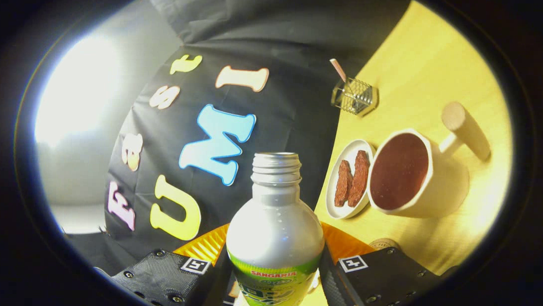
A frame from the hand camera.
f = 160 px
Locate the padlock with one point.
No padlock in view, so I can't say.

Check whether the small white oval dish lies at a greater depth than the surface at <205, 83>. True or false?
false

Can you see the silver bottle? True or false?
true

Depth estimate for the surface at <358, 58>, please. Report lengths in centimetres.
Maybe 60.4 cm.

